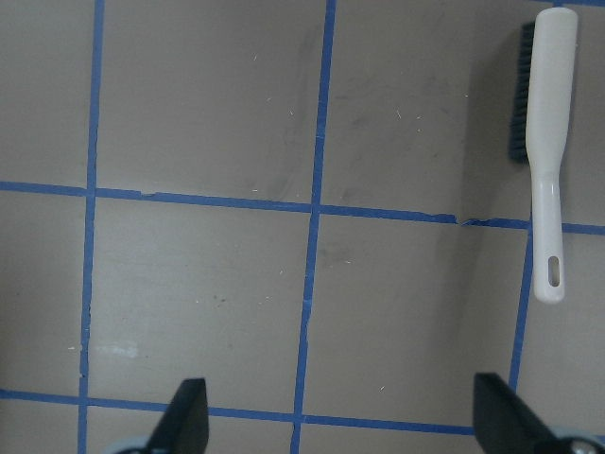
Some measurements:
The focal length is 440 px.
<question>Find the distance between the point at (178, 298) and the point at (90, 47). (Unit: inches)</question>
<answer>11.1 inches</answer>
<question>Find the distance between the point at (2, 93) and the point at (241, 133). (Unit: inches)</question>
<answer>10.2 inches</answer>
<question>Find the distance between the point at (250, 156) and the point at (87, 262). (Unit: inches)</question>
<answer>8.5 inches</answer>
<question>The point at (85, 323) is how far from the camera? (Unit: inches)</question>
<answer>19.3 inches</answer>
<question>The point at (250, 156) is how far from the camera? (Unit: inches)</question>
<answer>18.5 inches</answer>
<question>what is distance of the point at (2, 93) to the camera
(Unit: inches)</question>
<answer>18.3 inches</answer>
<question>How far away does the point at (241, 133) sit from the point where this was shot? (Unit: inches)</question>
<answer>18.4 inches</answer>
